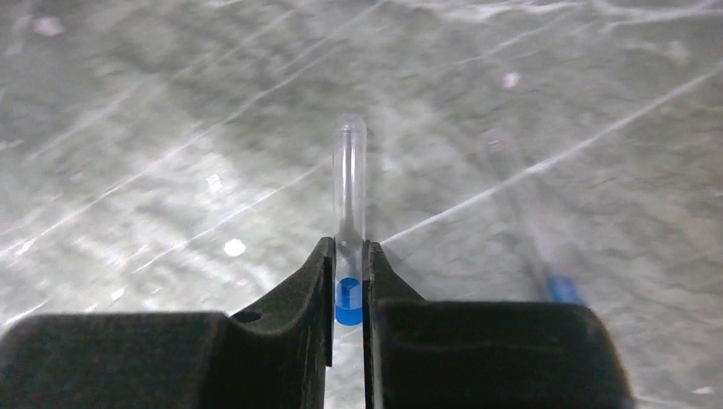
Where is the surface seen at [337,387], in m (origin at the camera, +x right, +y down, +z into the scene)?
(-0.015, 0.091, 0.181)

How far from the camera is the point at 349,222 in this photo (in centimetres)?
15.3

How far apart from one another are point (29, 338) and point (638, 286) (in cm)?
18.4

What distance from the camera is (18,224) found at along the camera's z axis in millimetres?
172

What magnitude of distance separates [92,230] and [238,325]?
0.170m

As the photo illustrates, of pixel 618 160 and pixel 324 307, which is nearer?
pixel 324 307

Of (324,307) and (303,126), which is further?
(303,126)

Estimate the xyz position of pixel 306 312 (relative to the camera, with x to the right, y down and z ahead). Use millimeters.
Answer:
(-13, 23, 76)

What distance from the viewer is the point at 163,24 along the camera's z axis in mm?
138

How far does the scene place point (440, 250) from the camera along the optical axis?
15.4cm

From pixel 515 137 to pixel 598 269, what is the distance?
0.215 feet

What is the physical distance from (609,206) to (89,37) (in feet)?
0.695

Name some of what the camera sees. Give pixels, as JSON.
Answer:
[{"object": "clear thin tube", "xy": [349, 170]}]

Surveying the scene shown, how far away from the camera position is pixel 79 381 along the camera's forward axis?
0.099 feet

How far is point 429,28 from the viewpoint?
0.129 m

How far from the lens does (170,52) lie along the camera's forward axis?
0.462 feet

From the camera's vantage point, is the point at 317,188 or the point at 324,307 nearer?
the point at 324,307

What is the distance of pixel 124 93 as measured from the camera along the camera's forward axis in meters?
0.148
